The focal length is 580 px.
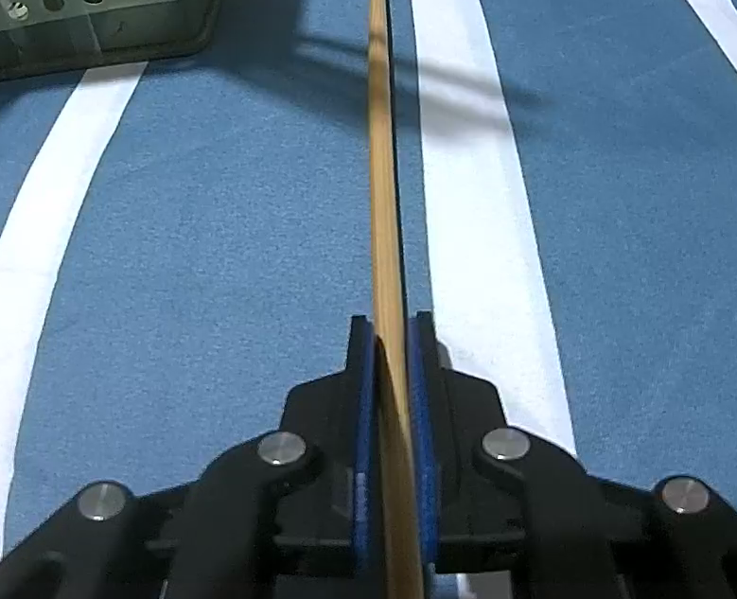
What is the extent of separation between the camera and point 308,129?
0.178 metres

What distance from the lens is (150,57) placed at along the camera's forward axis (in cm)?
20.2

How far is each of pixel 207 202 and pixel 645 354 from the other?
0.127 meters

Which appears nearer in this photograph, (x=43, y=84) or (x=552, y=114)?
(x=552, y=114)

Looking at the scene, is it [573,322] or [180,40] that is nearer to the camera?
[573,322]

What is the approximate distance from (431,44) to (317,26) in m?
0.047

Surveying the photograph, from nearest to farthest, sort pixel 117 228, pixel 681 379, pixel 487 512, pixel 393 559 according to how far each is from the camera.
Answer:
pixel 487 512
pixel 393 559
pixel 681 379
pixel 117 228

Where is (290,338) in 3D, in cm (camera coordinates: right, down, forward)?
(-1.9, 1.0, 14.1)

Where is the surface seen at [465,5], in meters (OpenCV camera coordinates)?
(0.039, -0.119, 0.213)

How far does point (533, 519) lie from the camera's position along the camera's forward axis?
6.5cm

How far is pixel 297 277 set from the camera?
0.150m

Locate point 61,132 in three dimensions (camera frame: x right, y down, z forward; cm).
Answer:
(-11.3, -5.6, 18.5)

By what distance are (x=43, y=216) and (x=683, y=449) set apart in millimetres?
192

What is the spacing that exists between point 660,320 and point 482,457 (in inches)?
3.38

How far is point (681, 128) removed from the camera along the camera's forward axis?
171mm

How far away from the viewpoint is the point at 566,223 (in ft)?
0.505

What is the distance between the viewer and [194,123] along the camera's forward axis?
18.2cm

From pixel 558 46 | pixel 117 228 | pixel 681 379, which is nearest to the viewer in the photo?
pixel 681 379

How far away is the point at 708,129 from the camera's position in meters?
0.171

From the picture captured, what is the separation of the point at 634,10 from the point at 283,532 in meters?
0.243

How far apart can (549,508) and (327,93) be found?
15.7 cm

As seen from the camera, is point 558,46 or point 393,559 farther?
point 558,46

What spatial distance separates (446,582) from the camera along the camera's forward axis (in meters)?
0.111
